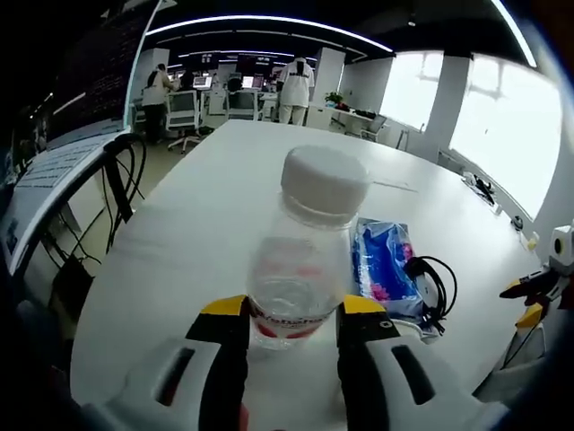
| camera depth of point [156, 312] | 14.8 centimeters |
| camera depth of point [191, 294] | 17.9 centimeters |
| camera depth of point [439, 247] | 32.0 centimeters |
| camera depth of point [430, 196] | 54.1 centimeters |
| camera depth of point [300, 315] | 8.1 centimeters |
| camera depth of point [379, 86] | 366.4 centimeters |
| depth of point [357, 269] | 22.5 centimeters |
